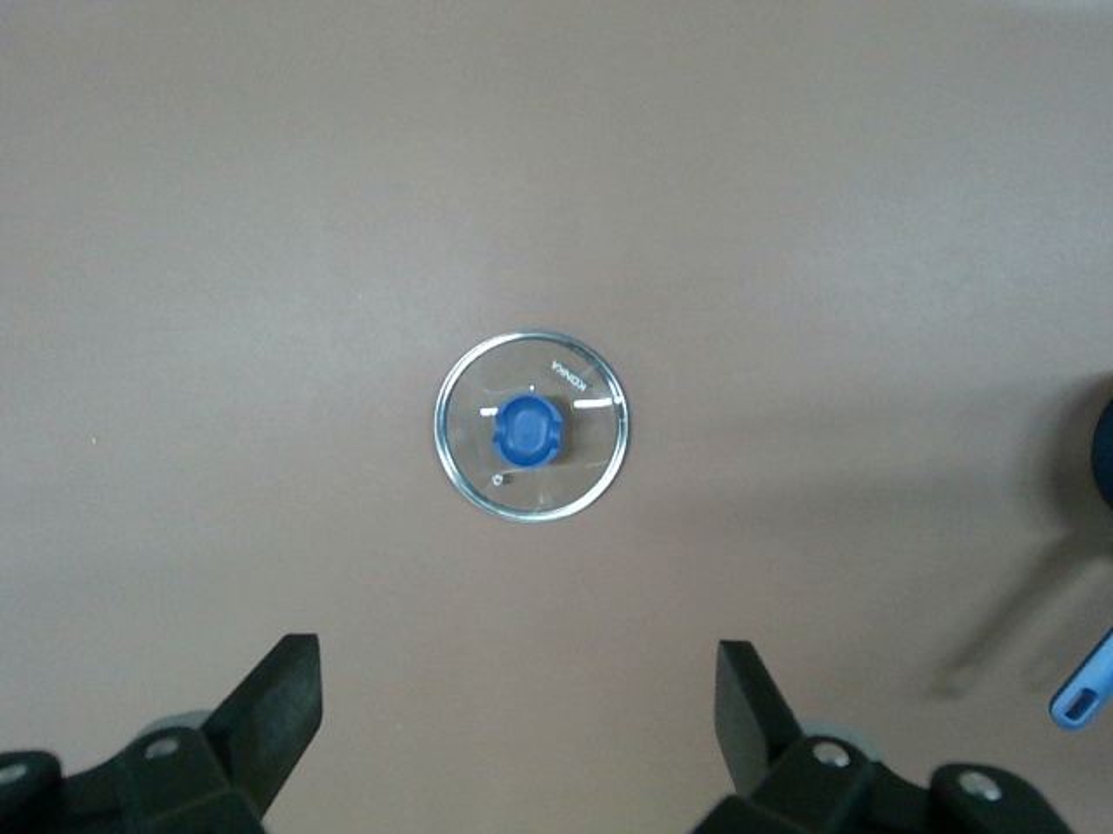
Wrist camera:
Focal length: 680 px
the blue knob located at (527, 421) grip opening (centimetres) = 5.3
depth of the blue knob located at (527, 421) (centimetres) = 55.6
